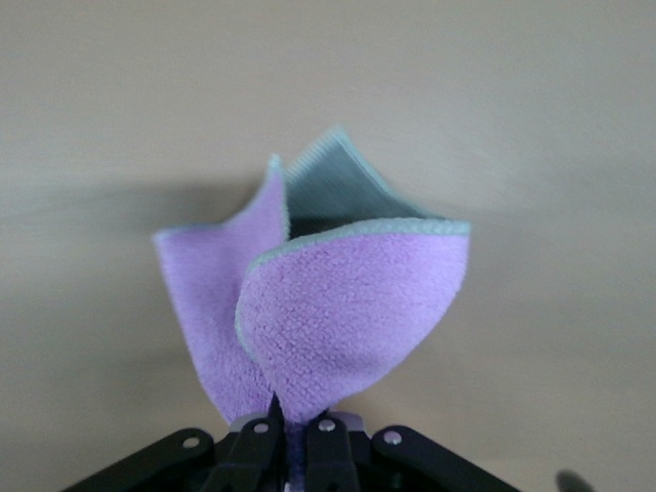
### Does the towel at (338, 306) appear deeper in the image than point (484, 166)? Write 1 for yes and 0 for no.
0

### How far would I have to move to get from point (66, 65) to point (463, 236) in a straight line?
My estimate is 235 millimetres.

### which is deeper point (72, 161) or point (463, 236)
My answer is point (72, 161).

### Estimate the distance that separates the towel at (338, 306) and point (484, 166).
Just about 137 millimetres.

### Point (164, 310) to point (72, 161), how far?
They're about 102 millimetres apart.

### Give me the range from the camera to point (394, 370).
I'd say 245 millimetres.

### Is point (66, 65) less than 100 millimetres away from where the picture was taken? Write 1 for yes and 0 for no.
0

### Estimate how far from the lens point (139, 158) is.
Close to 229 millimetres.

